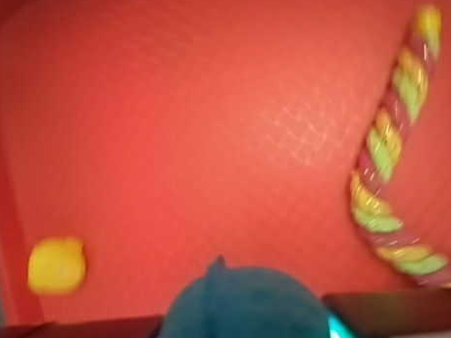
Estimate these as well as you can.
Q1. The yellow rubber duck width?
A) 2.0 centimetres B) 3.3 centimetres
A1. B) 3.3 centimetres

Q2. What is the depth value of the yellow rubber duck?
A) 18.1 centimetres B) 8.8 centimetres C) 37.1 centimetres D) 76.3 centimetres
A2. A) 18.1 centimetres

